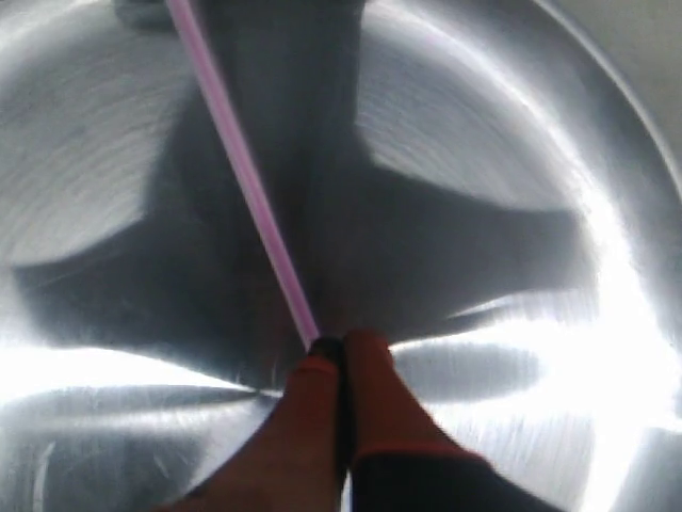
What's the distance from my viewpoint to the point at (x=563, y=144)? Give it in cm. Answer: 12.8 centimetres
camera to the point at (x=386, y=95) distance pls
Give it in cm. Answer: 12.2 centimetres
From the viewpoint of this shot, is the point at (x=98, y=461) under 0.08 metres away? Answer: nope
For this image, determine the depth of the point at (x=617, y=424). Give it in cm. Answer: 13.3 centimetres
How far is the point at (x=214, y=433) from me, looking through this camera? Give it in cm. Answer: 13.0 centimetres
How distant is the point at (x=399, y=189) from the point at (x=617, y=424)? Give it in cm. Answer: 8.1 centimetres
